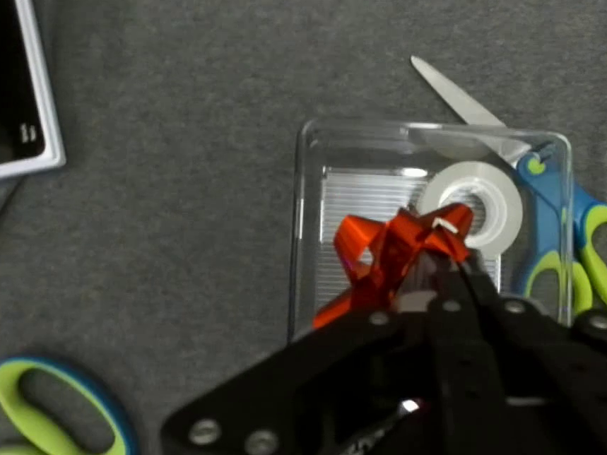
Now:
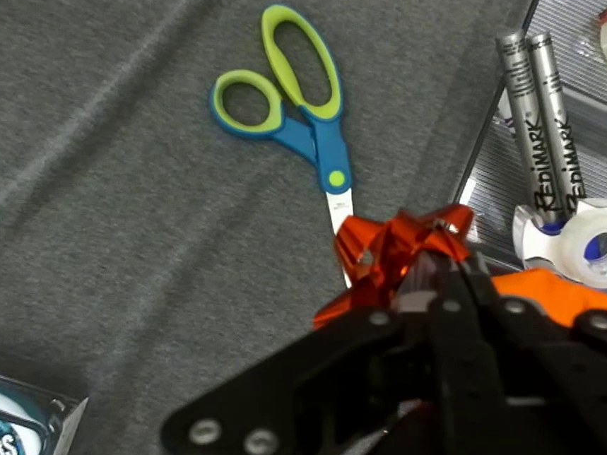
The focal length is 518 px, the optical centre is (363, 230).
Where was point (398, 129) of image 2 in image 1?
hidden
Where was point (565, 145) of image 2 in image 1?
hidden
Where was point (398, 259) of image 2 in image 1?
moved
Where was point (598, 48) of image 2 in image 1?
hidden
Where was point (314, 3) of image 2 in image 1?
[55, 332]
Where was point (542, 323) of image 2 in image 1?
on the gripper
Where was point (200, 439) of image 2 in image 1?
on the gripper
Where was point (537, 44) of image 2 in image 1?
hidden
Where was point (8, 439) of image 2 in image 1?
out of view
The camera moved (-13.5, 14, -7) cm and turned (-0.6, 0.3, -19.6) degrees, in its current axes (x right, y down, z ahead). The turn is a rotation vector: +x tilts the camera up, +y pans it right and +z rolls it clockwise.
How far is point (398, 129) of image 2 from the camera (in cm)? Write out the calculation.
In image 1: hidden, so can't triangulate
Depth ≈ 34.4 cm
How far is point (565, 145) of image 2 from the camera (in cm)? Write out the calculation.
In image 1: hidden, so can't triangulate
Depth ≈ 29.6 cm
